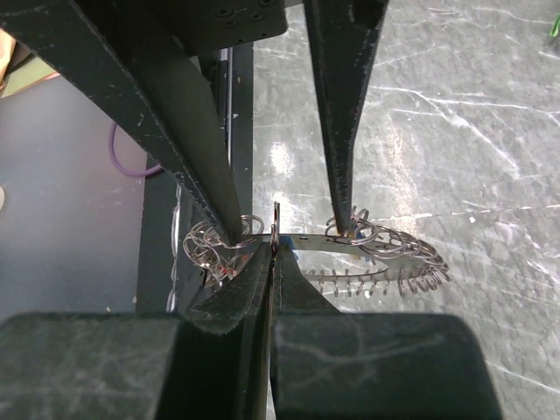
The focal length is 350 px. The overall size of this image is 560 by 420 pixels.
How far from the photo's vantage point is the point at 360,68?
0.282 feet

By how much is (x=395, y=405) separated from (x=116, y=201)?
1.708 feet

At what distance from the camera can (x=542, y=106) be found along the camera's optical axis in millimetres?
395

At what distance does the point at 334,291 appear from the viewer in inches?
15.26

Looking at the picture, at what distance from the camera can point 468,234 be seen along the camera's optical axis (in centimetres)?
37.5

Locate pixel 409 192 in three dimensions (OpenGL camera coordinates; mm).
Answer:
(143, 18, -401)

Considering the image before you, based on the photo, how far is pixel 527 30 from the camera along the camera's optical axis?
426 millimetres

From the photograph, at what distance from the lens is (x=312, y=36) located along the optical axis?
81 mm

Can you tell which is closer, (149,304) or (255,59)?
(149,304)

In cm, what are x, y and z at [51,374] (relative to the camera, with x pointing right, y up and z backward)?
(-2.1, -1.5, -3.1)

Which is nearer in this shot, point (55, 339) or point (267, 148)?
point (55, 339)

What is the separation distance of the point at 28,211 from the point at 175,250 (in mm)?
264

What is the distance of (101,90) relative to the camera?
0.09 meters

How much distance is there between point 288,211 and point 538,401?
314 mm

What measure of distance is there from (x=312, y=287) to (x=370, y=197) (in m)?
0.33

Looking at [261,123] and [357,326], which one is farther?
[261,123]

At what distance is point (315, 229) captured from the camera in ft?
1.36
